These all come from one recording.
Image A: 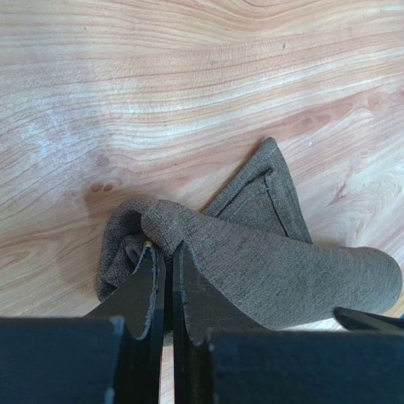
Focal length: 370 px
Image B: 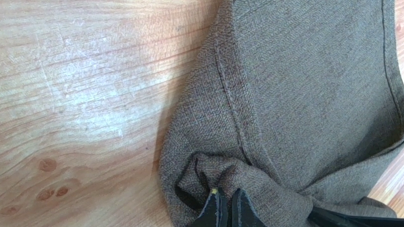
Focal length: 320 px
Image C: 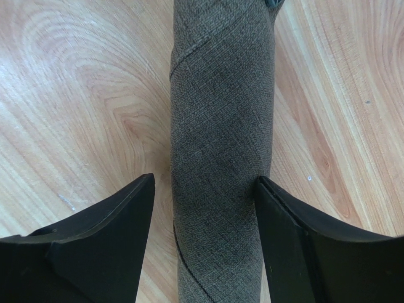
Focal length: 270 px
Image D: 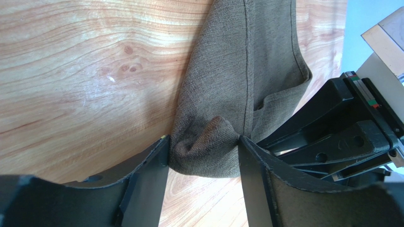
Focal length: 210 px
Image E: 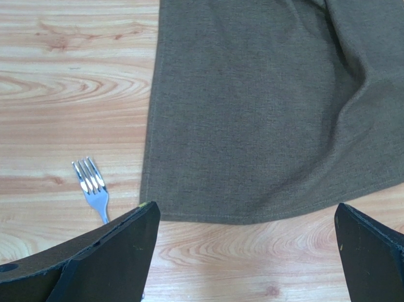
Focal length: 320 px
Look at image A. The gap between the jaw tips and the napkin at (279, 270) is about 8cm.
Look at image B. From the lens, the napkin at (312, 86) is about 20cm away.
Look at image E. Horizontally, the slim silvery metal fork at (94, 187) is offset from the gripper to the left.
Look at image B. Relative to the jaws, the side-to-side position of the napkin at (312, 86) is 5cm to the right.
